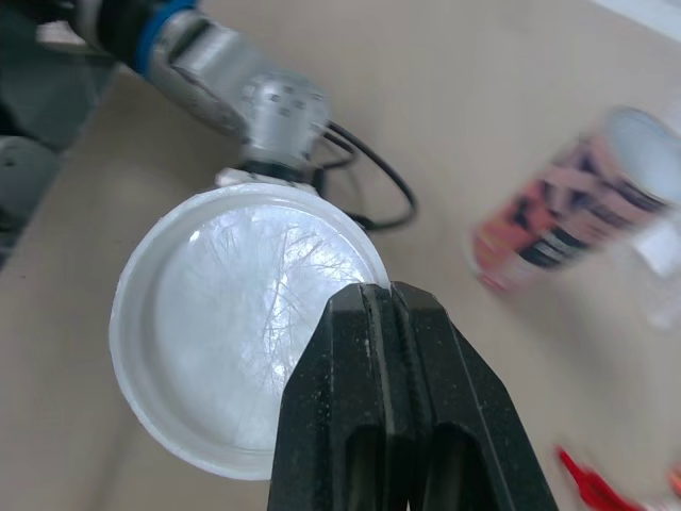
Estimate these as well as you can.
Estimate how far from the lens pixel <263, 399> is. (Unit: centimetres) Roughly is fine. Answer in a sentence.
Pixel <263, 399> lies at roughly 10 cm from the camera.
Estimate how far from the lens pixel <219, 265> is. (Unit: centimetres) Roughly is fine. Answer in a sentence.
Pixel <219, 265> lies at roughly 11 cm from the camera.
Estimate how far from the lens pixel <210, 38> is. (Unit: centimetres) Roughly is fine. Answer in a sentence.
Pixel <210, 38> lies at roughly 26 cm from the camera.
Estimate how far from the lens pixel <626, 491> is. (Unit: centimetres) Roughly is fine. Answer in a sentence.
Pixel <626, 491> lies at roughly 29 cm from the camera.
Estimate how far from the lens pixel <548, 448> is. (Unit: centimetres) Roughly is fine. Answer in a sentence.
Pixel <548, 448> lies at roughly 29 cm from the camera.
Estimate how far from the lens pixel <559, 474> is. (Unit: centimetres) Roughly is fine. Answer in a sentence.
Pixel <559, 474> lies at roughly 28 cm from the camera.
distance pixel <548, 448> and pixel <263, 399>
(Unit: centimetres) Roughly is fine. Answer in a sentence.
Taking depth into account, pixel <548, 448> and pixel <263, 399> are 26 cm apart.
